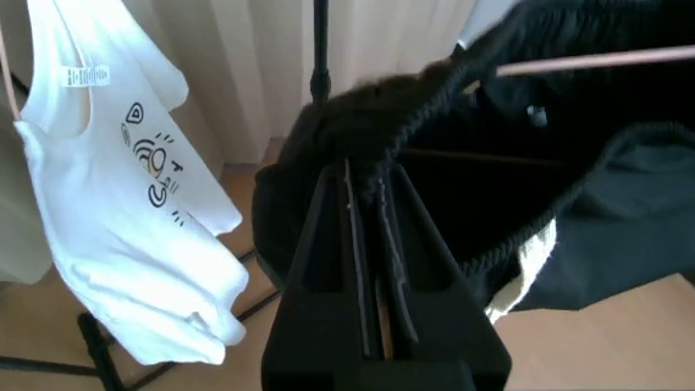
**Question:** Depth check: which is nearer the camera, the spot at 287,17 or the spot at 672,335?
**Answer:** It's the spot at 287,17.

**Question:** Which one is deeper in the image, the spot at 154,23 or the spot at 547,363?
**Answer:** The spot at 547,363 is farther.

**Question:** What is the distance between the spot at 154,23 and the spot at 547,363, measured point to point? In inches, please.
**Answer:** Around 57.3in, point to point.

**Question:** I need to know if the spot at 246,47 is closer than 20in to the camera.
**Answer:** nope

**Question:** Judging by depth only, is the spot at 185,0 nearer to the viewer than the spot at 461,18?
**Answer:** yep

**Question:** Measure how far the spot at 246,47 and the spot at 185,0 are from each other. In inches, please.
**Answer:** It's about 8.7in.

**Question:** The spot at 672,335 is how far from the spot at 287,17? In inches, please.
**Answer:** Somewhere around 61.7in.

